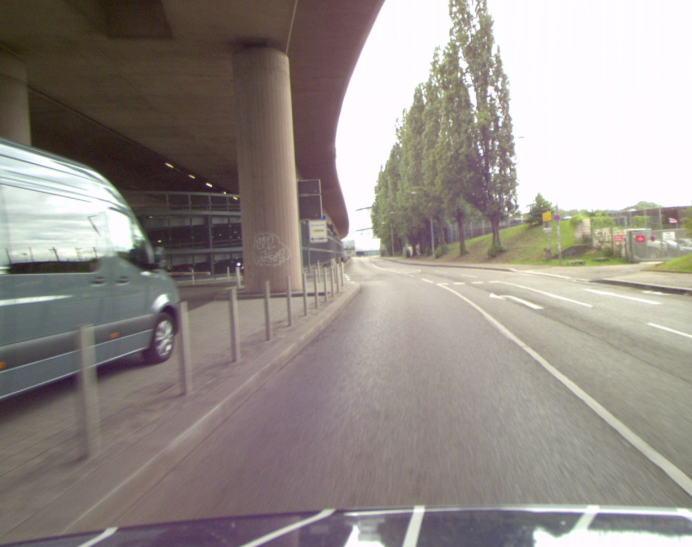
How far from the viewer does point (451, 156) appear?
144 feet

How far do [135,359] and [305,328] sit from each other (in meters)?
3.75

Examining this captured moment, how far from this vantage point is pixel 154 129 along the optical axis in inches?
1195

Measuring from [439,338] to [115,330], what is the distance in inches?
214

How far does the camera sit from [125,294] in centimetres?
668

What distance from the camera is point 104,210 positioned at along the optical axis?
21.2 ft

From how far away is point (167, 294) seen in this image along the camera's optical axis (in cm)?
793

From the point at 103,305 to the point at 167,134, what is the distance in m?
27.5

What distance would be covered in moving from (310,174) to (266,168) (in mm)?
43674

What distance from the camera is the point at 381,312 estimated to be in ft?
44.6

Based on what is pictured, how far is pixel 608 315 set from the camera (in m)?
11.3

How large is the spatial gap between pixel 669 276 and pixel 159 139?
2874 cm

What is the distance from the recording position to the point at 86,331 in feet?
19.3

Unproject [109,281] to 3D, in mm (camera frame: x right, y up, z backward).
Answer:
(-2617, -78, -6369)

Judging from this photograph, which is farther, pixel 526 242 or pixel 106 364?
pixel 526 242

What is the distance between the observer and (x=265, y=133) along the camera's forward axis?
1808 cm

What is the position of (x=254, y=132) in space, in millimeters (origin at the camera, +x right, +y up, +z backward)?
(-2928, 4845, -18104)

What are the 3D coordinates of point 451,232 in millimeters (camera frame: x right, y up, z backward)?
(15989, 6049, -73365)

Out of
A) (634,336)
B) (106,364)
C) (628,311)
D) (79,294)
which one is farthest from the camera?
(628,311)

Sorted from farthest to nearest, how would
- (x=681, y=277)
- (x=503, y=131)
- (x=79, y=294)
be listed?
(x=503, y=131) > (x=681, y=277) > (x=79, y=294)

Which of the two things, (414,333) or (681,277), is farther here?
(681,277)

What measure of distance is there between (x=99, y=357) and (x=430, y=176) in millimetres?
52400

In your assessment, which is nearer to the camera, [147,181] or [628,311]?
[628,311]
